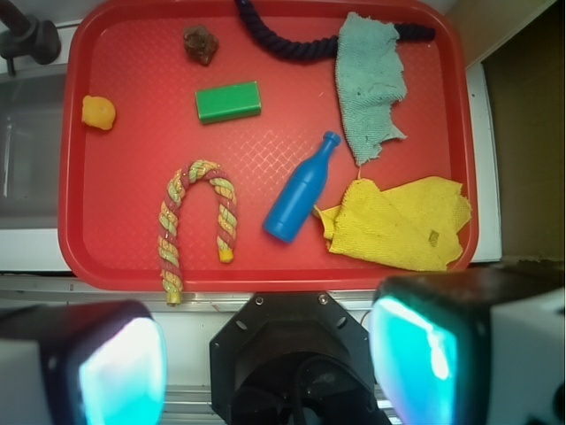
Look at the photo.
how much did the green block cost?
i can't tell what the green block cost from a photo.

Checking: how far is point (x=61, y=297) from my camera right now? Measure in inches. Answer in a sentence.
Point (x=61, y=297) sits 10.8 inches from the camera.

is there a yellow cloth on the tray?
yes, there is.

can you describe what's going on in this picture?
a tray with an assortment of small items is seen from above, including a bottle, a block, pieces of cloth and some twisted rope-like things. part of a sink and tap shows at the upper left, and the dark gripper hardware is at the bottom with a bright glow on each side.

